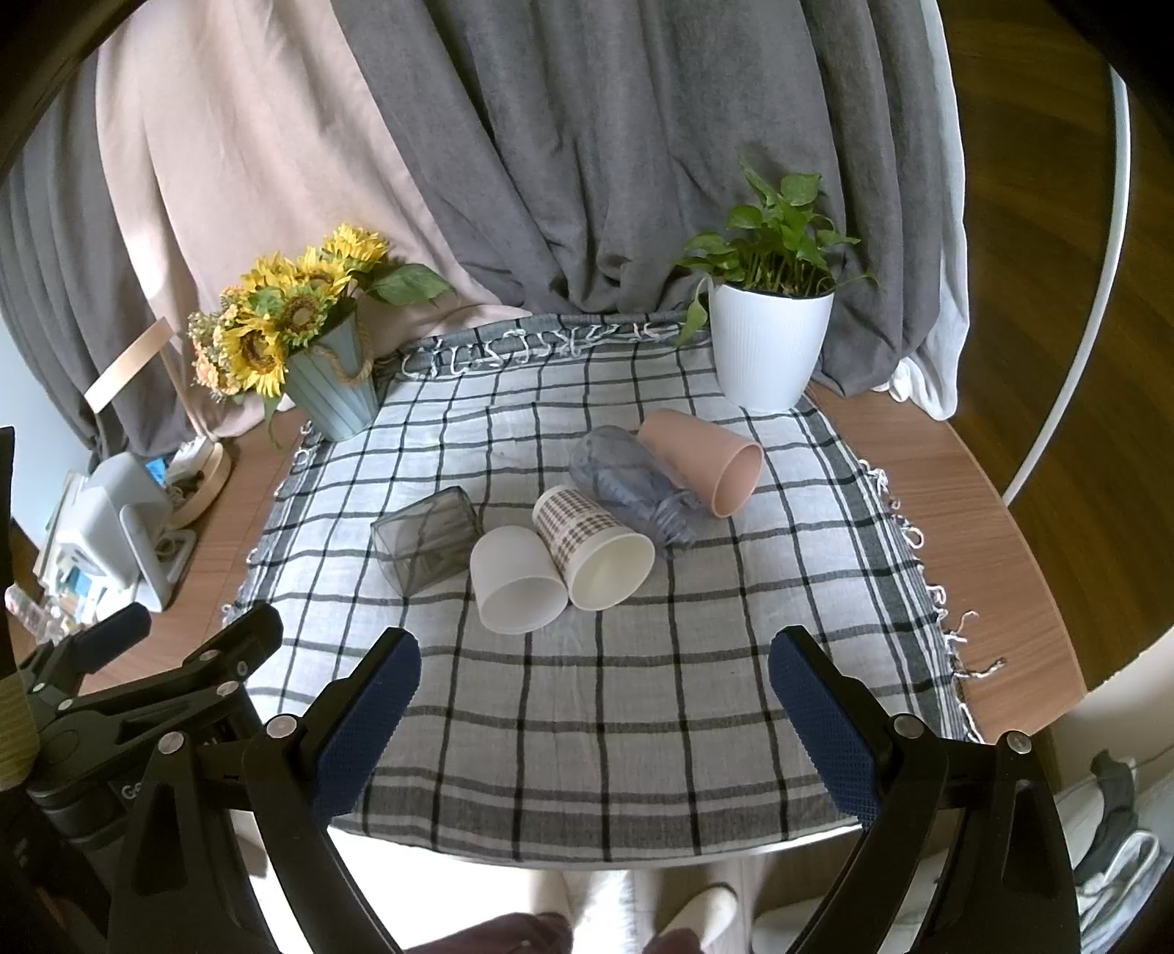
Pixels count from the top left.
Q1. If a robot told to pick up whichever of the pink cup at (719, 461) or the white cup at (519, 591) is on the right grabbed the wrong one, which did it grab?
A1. the white cup

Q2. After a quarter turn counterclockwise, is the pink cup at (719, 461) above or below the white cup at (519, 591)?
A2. above

